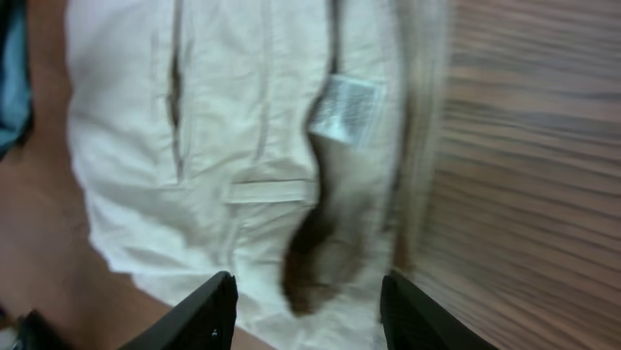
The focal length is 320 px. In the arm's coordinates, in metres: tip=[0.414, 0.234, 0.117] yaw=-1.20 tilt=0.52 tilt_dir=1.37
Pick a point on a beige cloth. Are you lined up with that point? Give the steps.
Beige cloth: at (199, 72)
Spot straight below the gripper: (380, 211)
Gap right in the image ≈ -0.114 m
Gap up in the image ≈ 0.081 m
Image right, in the arm's axes = (cos(yaw), sin(yaw)) = (cos(-1.20), sin(-1.20)) = (0.362, -0.932)
Image up, in the arm's axes = (-sin(yaw), cos(yaw)) = (0.932, 0.362)
Move = gap right * image right + gap up * image up = -0.114 * (0.362, -0.932) + 0.081 * (0.932, 0.362) = (0.034, 0.136) m
Goal = tip + move = (0.414, 0.234) + (0.034, 0.136) = (0.448, 0.370) m
Length of the move = sqrt(0.034^2 + 0.136^2) = 0.140 m
Lined up (within 0.02 m)? 0.140 >= 0.02, so no
